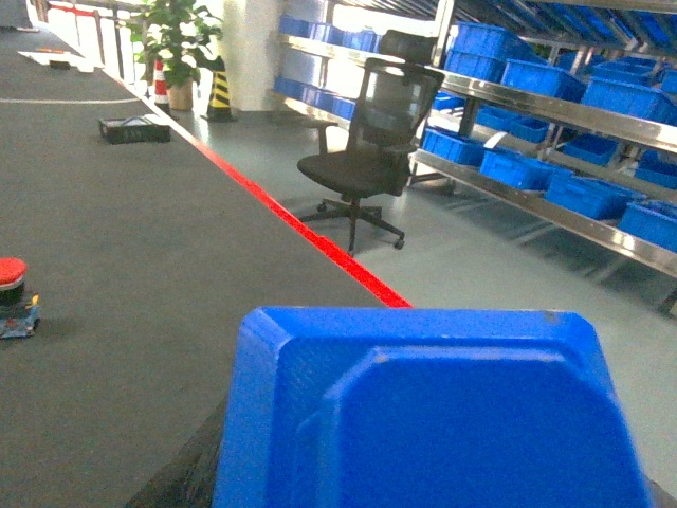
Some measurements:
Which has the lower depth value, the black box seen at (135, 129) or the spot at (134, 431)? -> spot at (134, 431)
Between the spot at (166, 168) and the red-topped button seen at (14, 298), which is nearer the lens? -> red-topped button seen at (14, 298)
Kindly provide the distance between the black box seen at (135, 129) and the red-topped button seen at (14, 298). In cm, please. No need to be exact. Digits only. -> 72
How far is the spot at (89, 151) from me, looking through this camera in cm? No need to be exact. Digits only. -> 95
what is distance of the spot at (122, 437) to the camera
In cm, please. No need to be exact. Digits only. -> 37
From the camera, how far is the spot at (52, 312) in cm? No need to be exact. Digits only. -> 48
